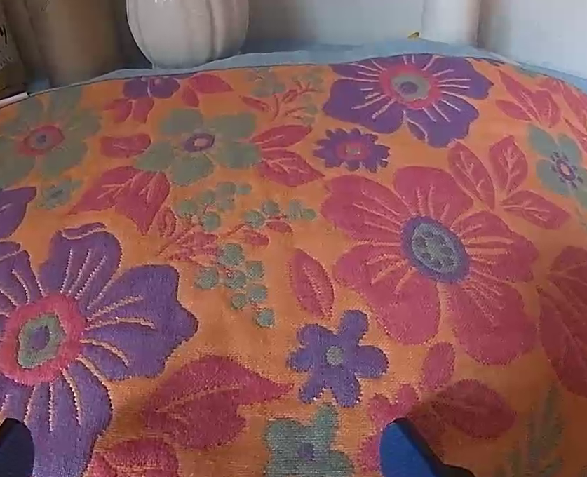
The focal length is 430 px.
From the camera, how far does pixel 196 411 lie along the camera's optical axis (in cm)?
12.4

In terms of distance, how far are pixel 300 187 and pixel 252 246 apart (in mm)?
45

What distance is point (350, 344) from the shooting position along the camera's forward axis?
14.5 centimetres

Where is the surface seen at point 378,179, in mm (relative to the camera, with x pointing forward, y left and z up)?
(213, -43, 30)

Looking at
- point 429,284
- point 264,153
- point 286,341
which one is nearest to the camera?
point 286,341

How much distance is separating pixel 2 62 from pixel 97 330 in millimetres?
323

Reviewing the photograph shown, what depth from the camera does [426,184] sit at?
212 mm

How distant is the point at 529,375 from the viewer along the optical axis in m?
0.136

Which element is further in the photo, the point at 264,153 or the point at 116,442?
the point at 264,153

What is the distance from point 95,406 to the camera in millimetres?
121

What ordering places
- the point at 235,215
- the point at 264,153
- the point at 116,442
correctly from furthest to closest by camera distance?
the point at 264,153, the point at 235,215, the point at 116,442

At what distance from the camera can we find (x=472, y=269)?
0.565 ft

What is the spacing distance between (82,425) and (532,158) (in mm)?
266

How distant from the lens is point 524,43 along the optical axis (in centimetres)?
38.9

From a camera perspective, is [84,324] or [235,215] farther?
[235,215]

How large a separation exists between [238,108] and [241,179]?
0.075 metres

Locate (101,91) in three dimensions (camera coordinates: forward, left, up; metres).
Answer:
(0.279, 0.132, 0.111)

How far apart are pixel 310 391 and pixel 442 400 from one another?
0.045 meters

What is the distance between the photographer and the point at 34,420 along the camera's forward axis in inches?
4.55

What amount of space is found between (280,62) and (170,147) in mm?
117

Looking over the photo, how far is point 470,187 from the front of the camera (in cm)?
21.3

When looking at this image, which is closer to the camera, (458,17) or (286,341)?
(286,341)

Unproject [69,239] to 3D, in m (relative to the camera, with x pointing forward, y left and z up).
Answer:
(0.179, 0.101, 0.002)
